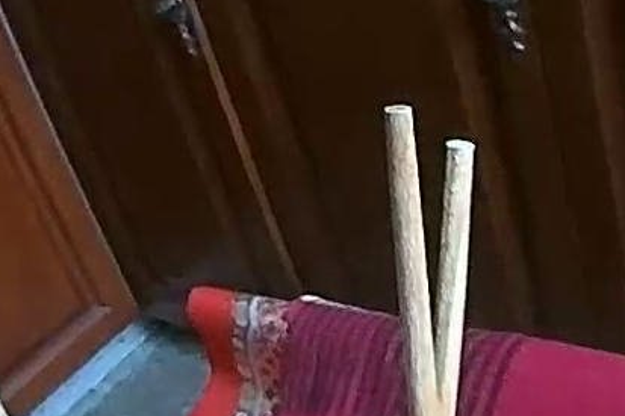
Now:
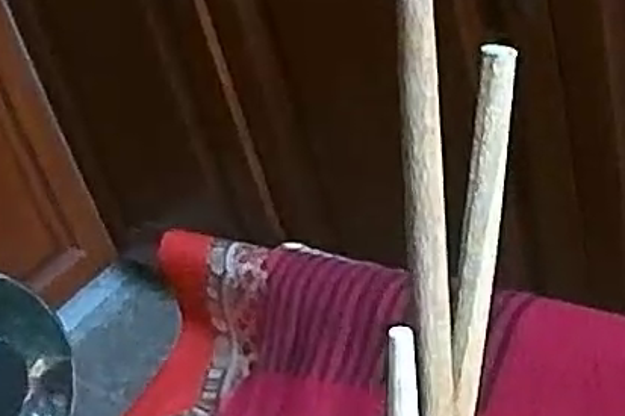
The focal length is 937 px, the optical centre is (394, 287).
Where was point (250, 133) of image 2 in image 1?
[265, 192]
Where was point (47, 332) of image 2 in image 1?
moved
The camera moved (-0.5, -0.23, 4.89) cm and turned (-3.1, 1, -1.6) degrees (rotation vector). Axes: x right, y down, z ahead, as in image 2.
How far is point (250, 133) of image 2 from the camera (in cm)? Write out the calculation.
Match in image 1: (265, 192)
Lens distortion: small
Without the rotation = (265, 192) rotated by (3.1, -1, 1.6) degrees = (251, 136)
Parallax in y = 136 - 133 = 3 px, too small to triangulate
Depth ≈ 103.5 cm
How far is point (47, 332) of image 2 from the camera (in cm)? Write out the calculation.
Match in image 1: it moved, so can't triangulate
Depth ≈ 17.8 cm
